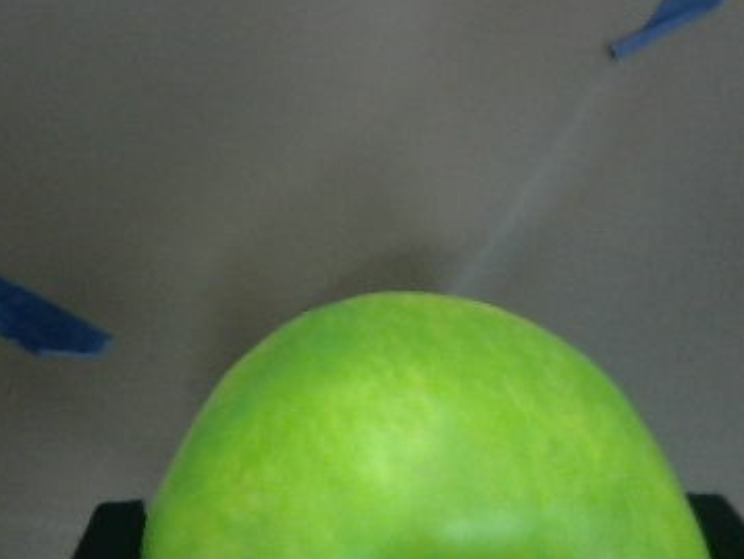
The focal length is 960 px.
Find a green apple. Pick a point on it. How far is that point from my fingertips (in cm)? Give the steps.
Where the fingertips would meet: at (404, 528), depth: about 16.0 cm
Green apple: at (414, 489), depth: about 11.6 cm
Forward = object depth - fingertip depth = 11.6 - 16.0 = -4.4 cm
Right of the fingertips: about -0.2 cm
Down from the fingertips: about -2.1 cm
Distance = sqrt(forward^2 + right^2 + down^2) = sqrt((-4.4)^2 + (-0.2)^2 + (-2.1)^2) = 4.9 cm
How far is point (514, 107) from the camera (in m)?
0.181
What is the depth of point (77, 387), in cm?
18.1
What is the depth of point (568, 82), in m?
0.182
